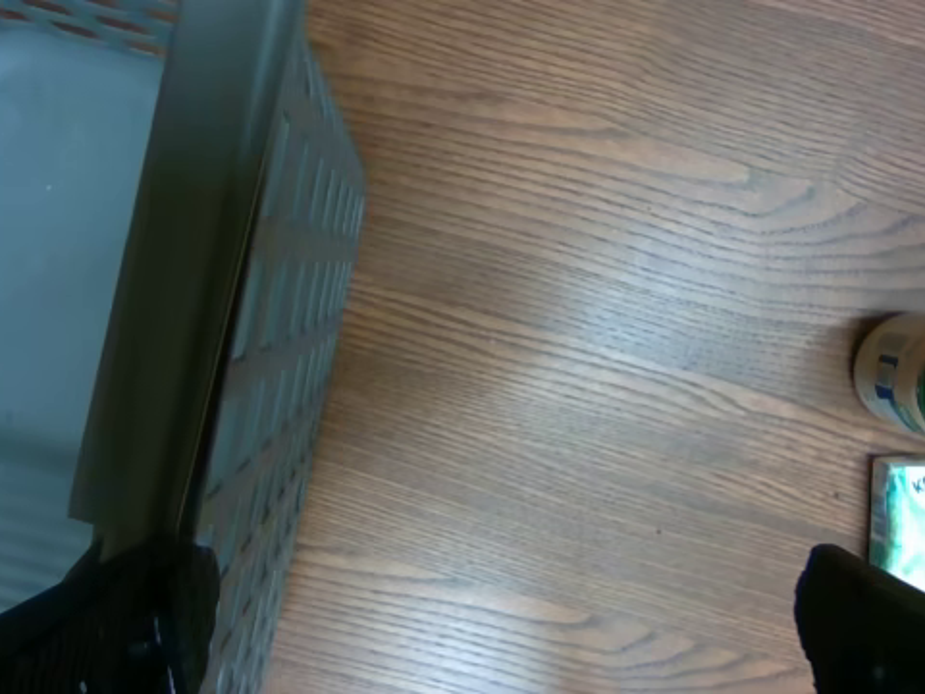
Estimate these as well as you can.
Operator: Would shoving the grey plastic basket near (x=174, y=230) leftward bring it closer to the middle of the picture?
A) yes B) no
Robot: B
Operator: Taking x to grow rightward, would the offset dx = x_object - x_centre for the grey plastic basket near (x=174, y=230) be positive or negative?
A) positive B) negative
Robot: B
